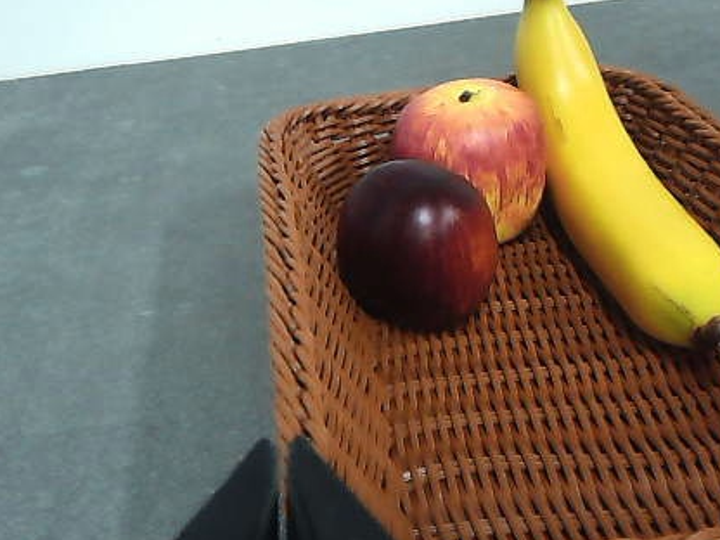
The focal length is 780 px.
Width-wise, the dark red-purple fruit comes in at 6.2 centimetres.
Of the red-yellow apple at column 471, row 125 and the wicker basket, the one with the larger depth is the red-yellow apple.
